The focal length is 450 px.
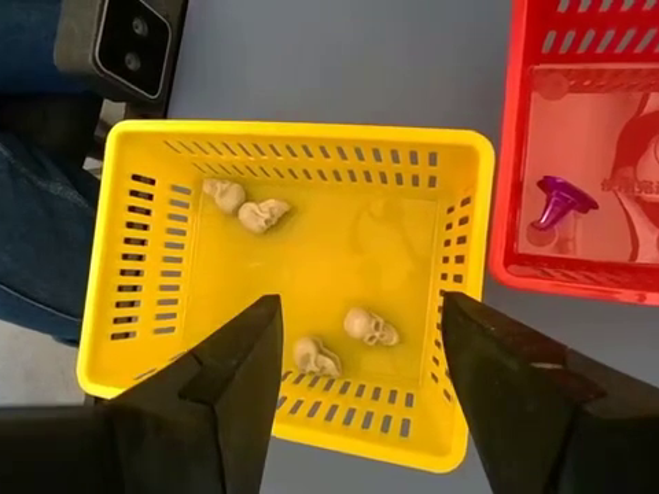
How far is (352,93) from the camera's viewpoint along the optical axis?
220 mm

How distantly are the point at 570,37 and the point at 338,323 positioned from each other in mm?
156

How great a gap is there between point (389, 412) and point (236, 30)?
8.10 inches

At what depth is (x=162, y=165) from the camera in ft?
0.668

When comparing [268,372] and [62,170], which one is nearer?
[268,372]

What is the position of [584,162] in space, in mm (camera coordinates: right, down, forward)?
(109, -36, 193)

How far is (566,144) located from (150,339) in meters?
0.207

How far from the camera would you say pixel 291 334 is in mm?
216

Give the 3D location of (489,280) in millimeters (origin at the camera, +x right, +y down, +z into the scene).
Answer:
(71, 15, 200)

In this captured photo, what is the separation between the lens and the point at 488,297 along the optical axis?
7.87 inches

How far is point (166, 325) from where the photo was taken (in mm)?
217

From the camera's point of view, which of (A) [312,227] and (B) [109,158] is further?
(A) [312,227]

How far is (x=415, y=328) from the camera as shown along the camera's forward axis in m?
0.204

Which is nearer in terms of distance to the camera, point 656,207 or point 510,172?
point 510,172

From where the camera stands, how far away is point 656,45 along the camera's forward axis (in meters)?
0.180

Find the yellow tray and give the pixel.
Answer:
(142,235)

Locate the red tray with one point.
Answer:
(526,151)

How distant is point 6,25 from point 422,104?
0.410 meters

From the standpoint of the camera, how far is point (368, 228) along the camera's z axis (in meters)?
0.211
